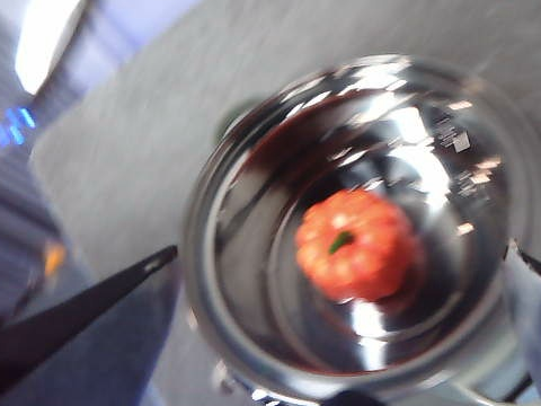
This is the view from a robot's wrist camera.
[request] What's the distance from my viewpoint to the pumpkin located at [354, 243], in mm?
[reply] 333 mm
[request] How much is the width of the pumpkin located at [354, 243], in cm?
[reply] 7.8 cm
